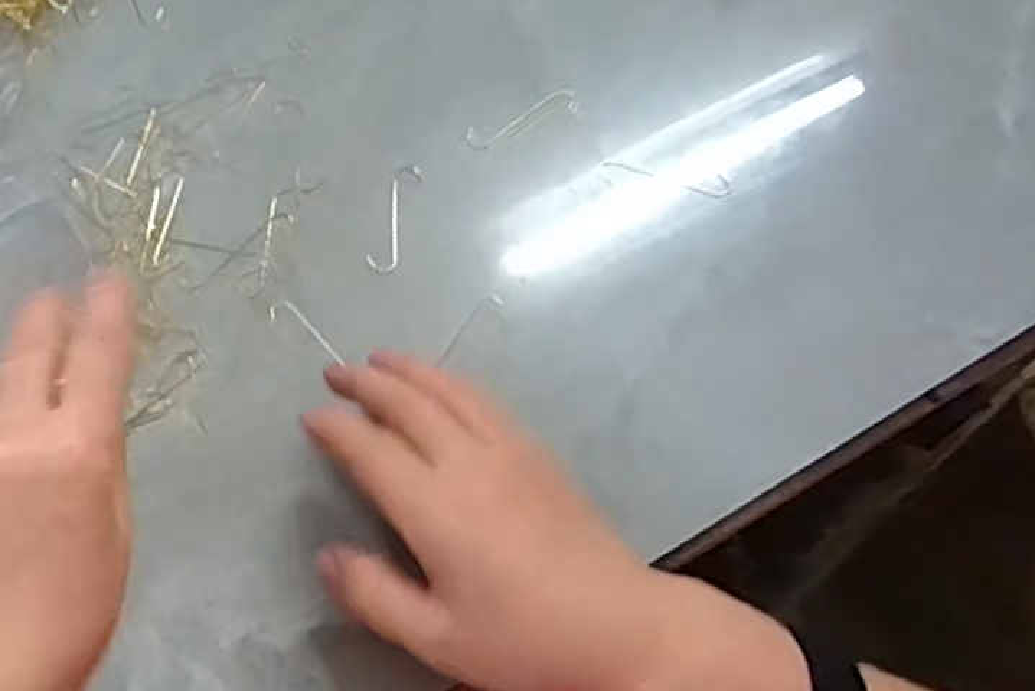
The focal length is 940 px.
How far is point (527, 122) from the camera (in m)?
0.491
